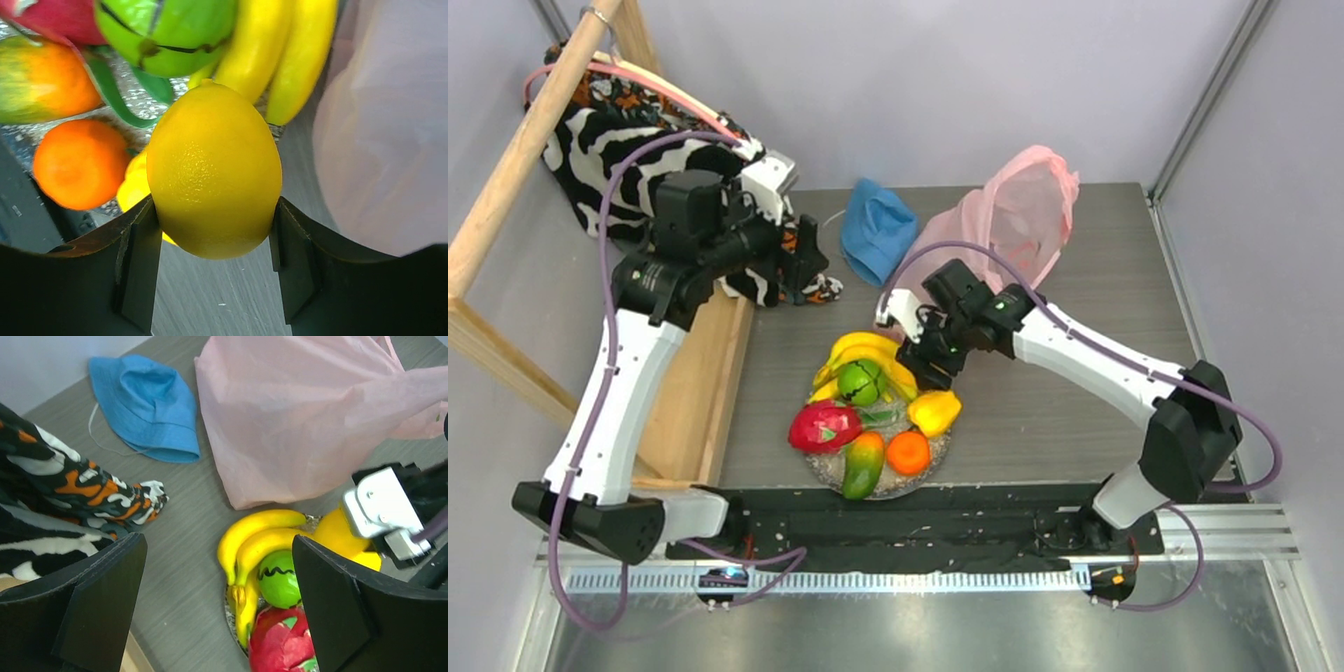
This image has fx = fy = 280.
The estimated depth of point (25,561) from the camera is 341 millimeters.
The distance of point (307,359) from point (25,561) is about 430 millimeters.
The z-distance from the camera to point (64,413) is 535 millimeters.
Of the pair point (233,422) and point (317,646), the one farther out is point (233,422).
